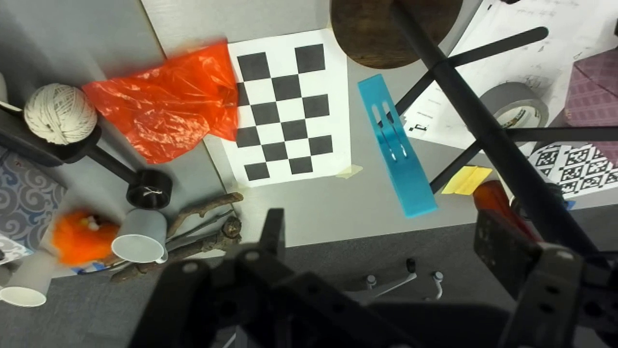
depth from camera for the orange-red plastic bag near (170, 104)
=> approx. 50.7cm
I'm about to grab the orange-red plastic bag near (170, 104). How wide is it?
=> approx. 18.3cm
